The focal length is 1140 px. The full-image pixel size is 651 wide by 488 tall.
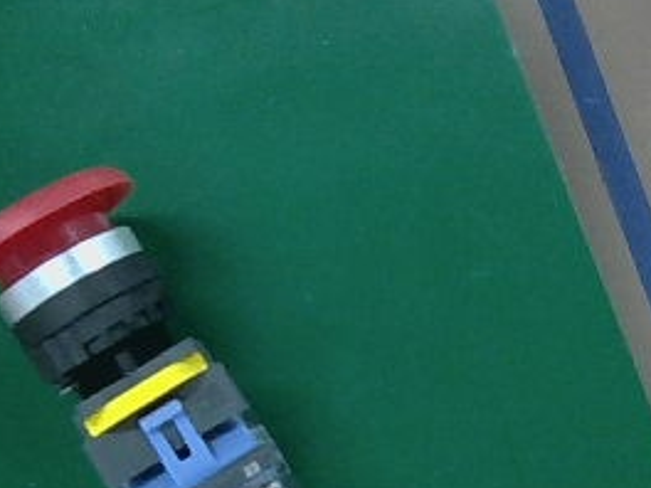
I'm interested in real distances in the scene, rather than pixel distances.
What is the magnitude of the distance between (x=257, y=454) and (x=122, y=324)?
0.035m

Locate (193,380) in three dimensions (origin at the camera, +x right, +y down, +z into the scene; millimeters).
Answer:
(-25, 25, 211)

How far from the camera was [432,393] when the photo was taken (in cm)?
23.3

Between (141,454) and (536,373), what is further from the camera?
(536,373)

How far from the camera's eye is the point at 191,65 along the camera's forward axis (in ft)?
0.784

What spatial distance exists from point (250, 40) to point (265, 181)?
0.097 ft

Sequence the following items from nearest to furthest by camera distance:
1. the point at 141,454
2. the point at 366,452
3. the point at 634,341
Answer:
the point at 141,454 → the point at 366,452 → the point at 634,341

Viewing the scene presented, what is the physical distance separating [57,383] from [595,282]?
0.111 meters

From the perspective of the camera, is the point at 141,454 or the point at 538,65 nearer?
the point at 141,454

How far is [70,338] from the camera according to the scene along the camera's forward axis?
8.33 inches

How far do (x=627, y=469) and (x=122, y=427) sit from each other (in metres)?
0.104

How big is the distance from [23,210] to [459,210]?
8.7 centimetres

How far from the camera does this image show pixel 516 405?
0.233m

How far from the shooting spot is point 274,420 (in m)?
0.229

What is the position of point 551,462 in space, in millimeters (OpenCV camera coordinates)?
(47, 45, 232)

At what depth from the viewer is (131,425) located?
208 millimetres

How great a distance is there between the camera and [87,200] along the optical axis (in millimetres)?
214

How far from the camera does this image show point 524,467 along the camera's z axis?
9.12 inches

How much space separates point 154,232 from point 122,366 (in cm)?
3.3

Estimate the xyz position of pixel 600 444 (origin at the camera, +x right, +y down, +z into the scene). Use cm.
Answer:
(5.7, 4.2, 23.3)

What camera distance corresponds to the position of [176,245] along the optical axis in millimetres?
233

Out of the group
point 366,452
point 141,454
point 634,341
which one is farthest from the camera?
point 634,341

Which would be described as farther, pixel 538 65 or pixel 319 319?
pixel 538 65
